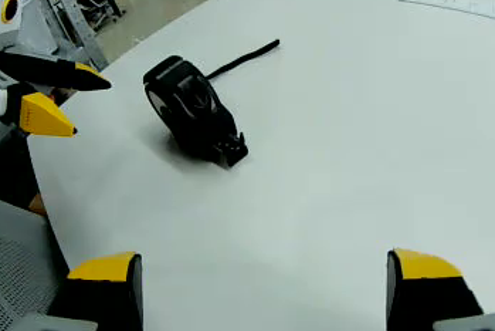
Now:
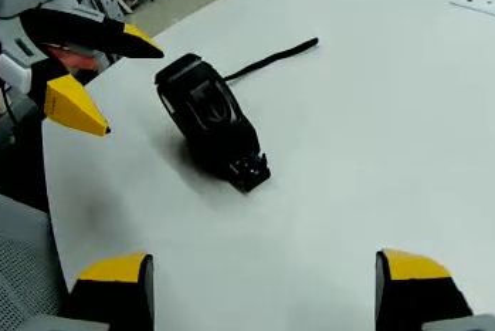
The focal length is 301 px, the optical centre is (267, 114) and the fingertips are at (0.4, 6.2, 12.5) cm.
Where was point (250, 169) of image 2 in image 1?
[230, 147]
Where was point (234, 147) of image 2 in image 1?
[215, 133]
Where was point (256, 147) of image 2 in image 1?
[233, 130]
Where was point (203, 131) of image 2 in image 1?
[190, 117]
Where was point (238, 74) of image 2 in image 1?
[211, 76]
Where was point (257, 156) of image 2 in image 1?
[235, 137]
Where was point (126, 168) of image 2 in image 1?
[116, 160]
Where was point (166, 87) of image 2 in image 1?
[154, 84]
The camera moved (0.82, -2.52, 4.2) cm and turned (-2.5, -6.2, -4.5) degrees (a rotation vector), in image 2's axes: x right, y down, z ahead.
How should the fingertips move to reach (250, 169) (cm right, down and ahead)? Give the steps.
Same point in image 1: (230, 147)
Lens distortion: small
Corrected for the turn = (230, 147) rotated by (2.5, 6.2, 4.5) degrees = (261, 132)
Shift in y = 132 - 169 = -37 px
Pixels from centre = 132 - 114 = 18 px
Depth = (focal length × move down - pixels from centre × move ahead) / shift = (301 × (-2.52) - 18 × 4.2) / (-37) = (-758.52 - 75.6) / (-37) = -834.12 / (-37) = 22.5 cm
Right of the camera = (x - centre x) × depth / focal length = (250 - 267) × 22.5 / 301 = -1.3 cm
Down from the camera = (y - centre y) × depth / focal length = (169 - 114) × 22.5 / 301 = 4.1 cm
From the fingertips = (right, down, depth) - fingertips = (-1.3, 4.1, 22.5) - (0.4, 6.2, 12.5) = (-1.7, -2.1, 10.0) cm
Between the fingers? no
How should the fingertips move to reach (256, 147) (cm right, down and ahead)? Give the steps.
Same point in image 1: (233, 130)
Lens distortion: small
Corrected for the turn = (233, 130) rotated by (2.5, 6.2, 4.5) degrees = (265, 115)
Shift in y = 115 - 147 = -32 px
Pixels from centre = 115 - 114 = 1 px
Depth = (focal length × move down - pixels from centre × move ahead) / shift = (301 × (-2.52) - 1 × 4.2) / (-32) = (-758.52 - 4.2) / (-32) = -762.72 / (-32) = 23.8 cm
Right of the camera = (x - centre x) × depth / focal length = (256 - 267) × 23.8 / 301 = -0.9 cm
Down from the camera = (y - centre y) × depth / focal length = (147 - 114) × 23.8 / 301 = 2.6 cm
From the fingertips = (right, down, depth) - fingertips = (-0.9, 2.6, 23.8) - (0.4, 6.2, 12.5) = (-1.3, -3.6, 11.3) cm
Between the fingers? no
